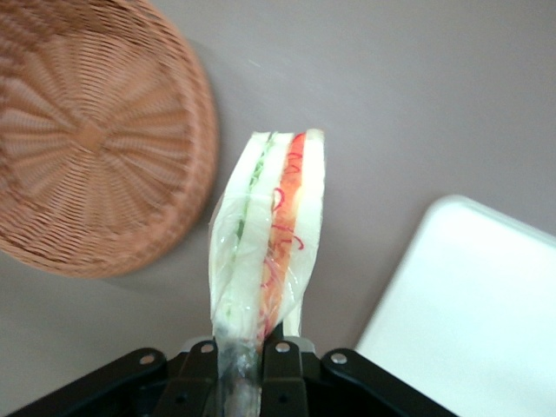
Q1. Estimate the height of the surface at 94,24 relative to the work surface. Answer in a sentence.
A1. Its height is 20 mm.

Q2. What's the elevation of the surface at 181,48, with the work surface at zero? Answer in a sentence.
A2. It's 60 mm up.

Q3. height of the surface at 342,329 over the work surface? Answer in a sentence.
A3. It's 0 mm up.

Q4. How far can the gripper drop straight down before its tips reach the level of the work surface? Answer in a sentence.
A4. The drop is 230 mm.

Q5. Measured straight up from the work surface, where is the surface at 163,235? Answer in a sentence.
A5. It's 52 mm up.

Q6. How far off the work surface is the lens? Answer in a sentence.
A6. It's 382 mm up.

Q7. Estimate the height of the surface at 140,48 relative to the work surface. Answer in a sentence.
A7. It's 15 mm up.

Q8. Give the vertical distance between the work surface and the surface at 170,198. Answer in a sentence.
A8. Its height is 18 mm.

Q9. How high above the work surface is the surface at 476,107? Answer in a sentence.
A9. It's 0 mm up.

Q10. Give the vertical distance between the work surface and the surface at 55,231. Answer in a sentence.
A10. It's 21 mm up.

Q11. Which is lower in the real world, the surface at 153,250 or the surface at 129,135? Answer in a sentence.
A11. It's the surface at 129,135.

